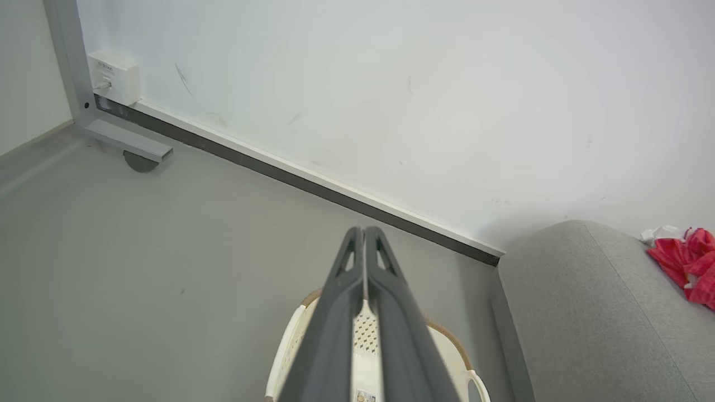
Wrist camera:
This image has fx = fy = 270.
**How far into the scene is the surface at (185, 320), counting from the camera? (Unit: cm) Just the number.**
45.4

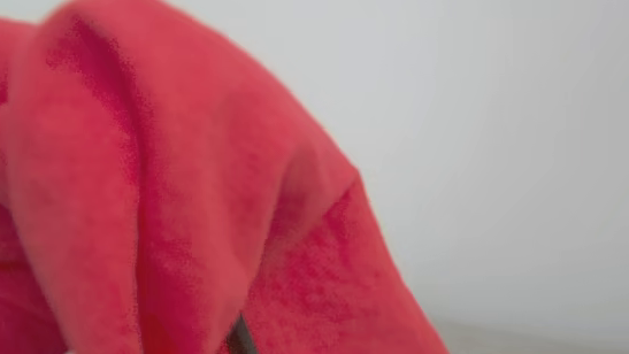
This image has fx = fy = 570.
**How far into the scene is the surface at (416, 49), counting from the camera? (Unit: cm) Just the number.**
55.8

